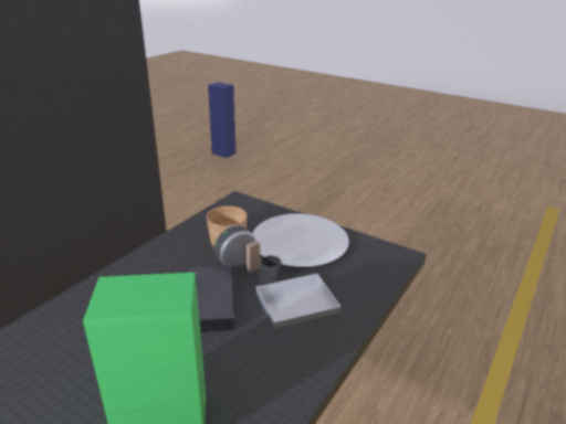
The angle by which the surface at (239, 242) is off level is 89 degrees.
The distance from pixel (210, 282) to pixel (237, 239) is 0.103 m.
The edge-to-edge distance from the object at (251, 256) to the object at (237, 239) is 0.011 m.
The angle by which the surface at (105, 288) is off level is 0 degrees.
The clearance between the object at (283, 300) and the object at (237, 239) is 0.084 m.
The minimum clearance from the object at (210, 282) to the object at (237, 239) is 0.013 m.
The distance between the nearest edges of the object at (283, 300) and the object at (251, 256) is 0.062 m.
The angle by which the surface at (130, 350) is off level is 90 degrees.
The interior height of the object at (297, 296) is 0.012 m.
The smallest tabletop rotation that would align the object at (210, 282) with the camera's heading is 8 degrees.
